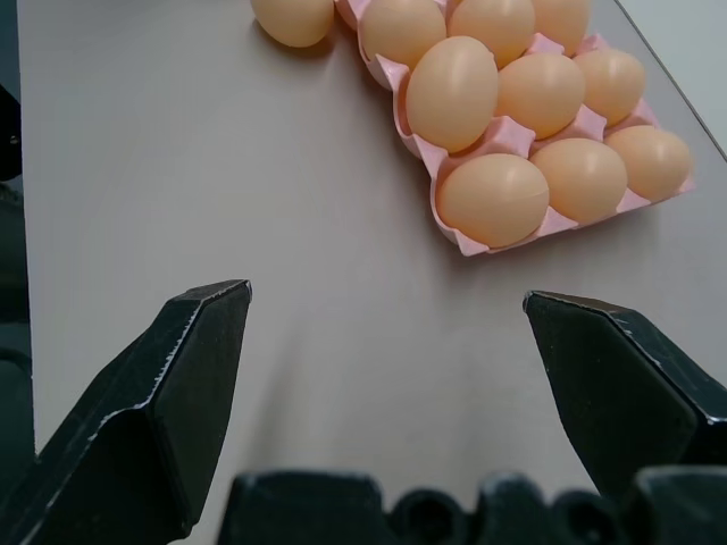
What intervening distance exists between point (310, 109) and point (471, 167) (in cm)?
9.0

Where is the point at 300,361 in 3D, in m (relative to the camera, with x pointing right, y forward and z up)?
(-0.021, 0.166, -0.033)

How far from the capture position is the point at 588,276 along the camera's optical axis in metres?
0.206

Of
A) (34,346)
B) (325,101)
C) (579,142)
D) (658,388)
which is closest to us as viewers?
(658,388)

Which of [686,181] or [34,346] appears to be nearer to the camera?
[34,346]

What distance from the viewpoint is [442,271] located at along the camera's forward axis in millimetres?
196

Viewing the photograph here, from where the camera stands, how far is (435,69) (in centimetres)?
18.1

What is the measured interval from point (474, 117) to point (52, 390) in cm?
18.4

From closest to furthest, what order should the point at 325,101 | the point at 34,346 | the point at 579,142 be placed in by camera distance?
the point at 34,346 → the point at 579,142 → the point at 325,101

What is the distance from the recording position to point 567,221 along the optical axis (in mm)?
187

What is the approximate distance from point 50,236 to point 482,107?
0.583 feet

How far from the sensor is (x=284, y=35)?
0.715 feet

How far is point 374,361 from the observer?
171 mm

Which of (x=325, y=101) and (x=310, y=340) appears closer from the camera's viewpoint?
(x=310, y=340)

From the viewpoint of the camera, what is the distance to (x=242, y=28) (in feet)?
0.777

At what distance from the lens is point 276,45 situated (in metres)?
0.236

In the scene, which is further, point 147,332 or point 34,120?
point 34,120

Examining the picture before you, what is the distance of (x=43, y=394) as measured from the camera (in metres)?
0.148

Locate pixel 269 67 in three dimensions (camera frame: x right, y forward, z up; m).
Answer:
(-0.046, 0.229, 0.105)

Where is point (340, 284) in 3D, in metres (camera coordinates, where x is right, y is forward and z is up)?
(-0.007, 0.184, -0.005)

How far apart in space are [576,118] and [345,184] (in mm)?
110

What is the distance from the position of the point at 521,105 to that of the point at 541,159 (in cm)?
2.7
